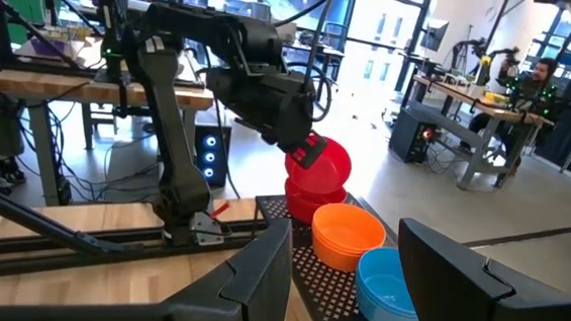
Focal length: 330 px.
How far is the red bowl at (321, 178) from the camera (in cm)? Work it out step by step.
Real size ≈ 11.7 cm
Opposite edges: (292, 182), (348, 155)
Size in pixels = √((348 - 292)² + (182 - 155)²) = 62 px
Distance from the camera = focal length · real size / size in pixels = 330 · 11.7 / 62 = 62.3 cm
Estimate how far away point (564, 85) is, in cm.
439.7
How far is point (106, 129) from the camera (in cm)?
271.5
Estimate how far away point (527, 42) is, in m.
3.943
